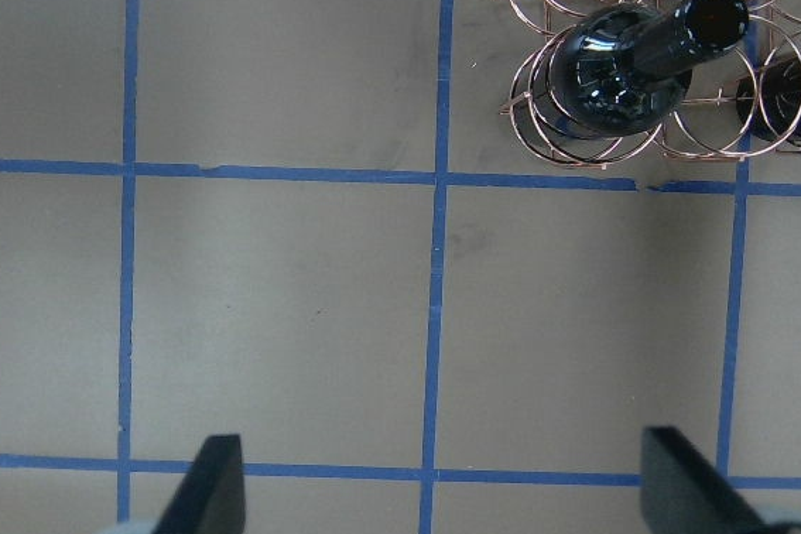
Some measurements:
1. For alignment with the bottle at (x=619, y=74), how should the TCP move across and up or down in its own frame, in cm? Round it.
10 centimeters to the right, 11 centimeters up
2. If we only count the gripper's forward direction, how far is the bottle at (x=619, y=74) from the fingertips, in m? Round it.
~0.18 meters
